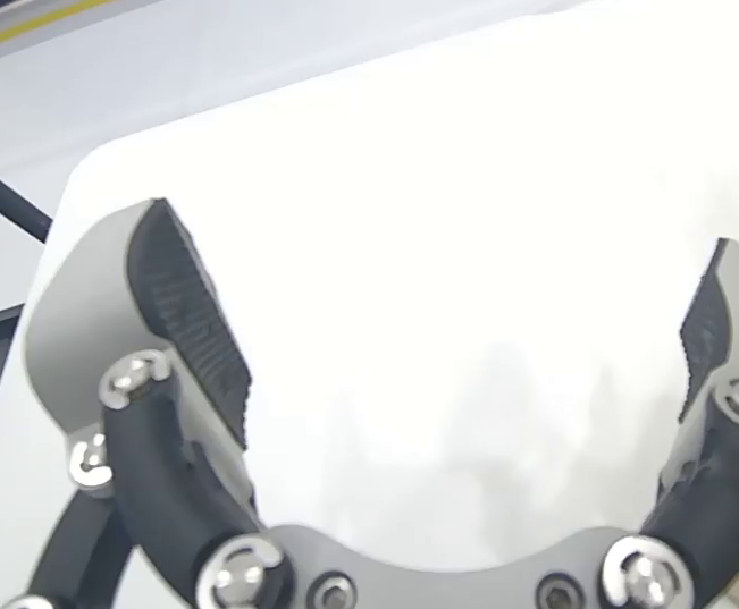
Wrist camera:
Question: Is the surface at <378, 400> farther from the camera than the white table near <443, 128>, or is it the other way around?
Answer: The white table near <443, 128>.

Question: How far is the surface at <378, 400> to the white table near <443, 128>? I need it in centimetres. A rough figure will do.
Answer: 16 centimetres.

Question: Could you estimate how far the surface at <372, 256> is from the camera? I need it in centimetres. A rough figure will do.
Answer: 28 centimetres.

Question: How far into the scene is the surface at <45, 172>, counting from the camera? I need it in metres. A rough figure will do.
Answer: 1.54 metres.

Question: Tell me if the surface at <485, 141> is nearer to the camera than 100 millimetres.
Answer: No.

